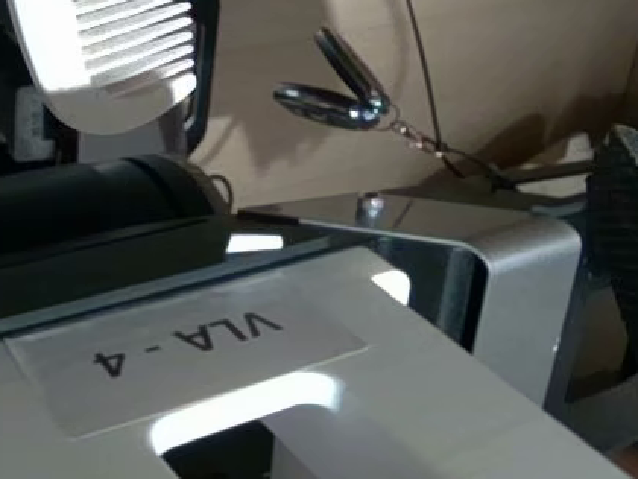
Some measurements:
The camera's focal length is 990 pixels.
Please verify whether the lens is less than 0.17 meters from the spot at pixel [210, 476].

nope

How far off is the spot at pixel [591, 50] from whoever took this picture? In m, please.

The range from the camera to the spot at pixel [591, 50] is 1.47 meters.

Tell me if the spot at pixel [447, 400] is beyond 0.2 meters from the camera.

yep

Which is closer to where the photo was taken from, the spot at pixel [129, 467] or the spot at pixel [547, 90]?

Weighing the spot at pixel [129, 467] against the spot at pixel [547, 90] for camera distance, the nearer is the spot at pixel [129, 467].

